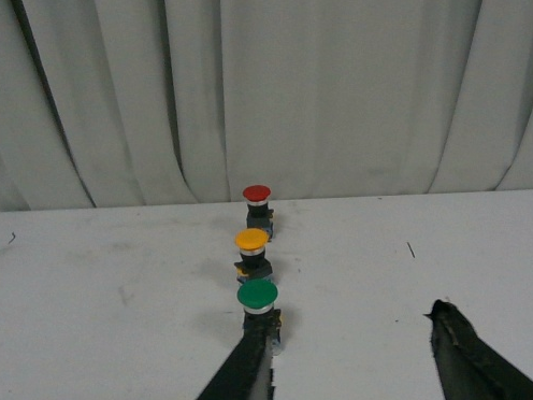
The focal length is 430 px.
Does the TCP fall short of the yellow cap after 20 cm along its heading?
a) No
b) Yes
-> b) Yes
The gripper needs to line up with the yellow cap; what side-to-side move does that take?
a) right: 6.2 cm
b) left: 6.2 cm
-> b) left: 6.2 cm
